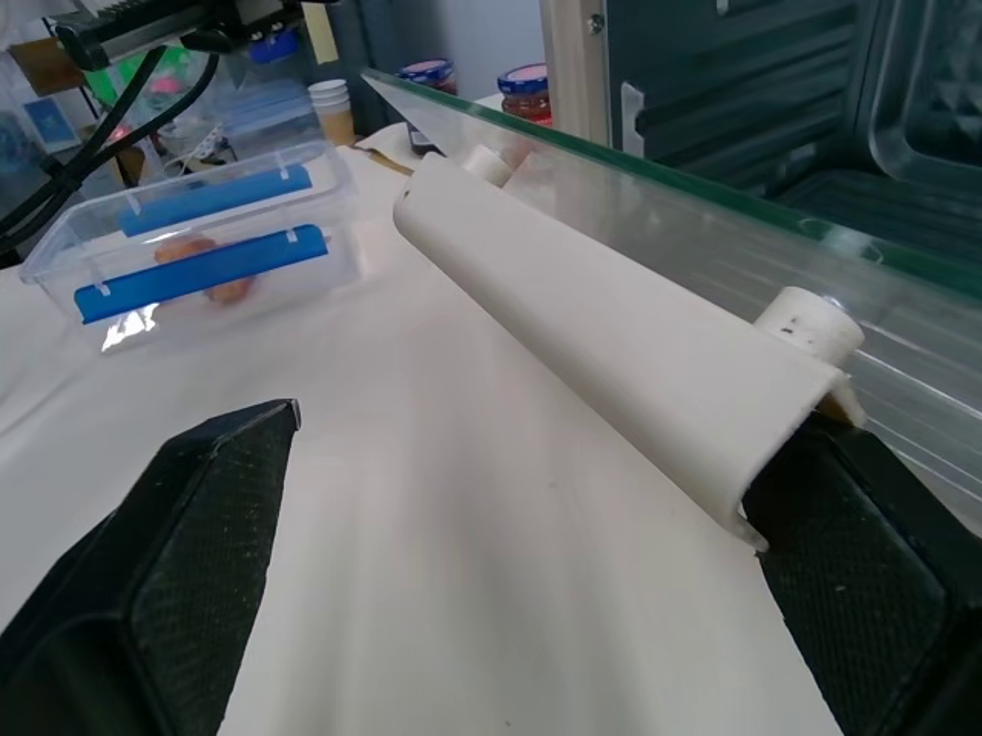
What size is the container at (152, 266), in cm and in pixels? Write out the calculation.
Actual span ≈ 17.1 cm
Opposite edges: (48, 294), (343, 216)
Span in the image = √((343 − 48)² + (294 − 216)²) = 305 px
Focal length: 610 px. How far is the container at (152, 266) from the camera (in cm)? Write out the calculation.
Depth = focal length × actual span / span in the image = 610 × 17.1 / 305 = 34.2 cm
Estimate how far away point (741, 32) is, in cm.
26.3
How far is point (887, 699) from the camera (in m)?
0.061
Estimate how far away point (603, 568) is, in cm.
20.1
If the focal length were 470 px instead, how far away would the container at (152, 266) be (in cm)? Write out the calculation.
Depth = focal length × actual span / span in the image = 470 × 17.1 / 305 = 26.4 cm
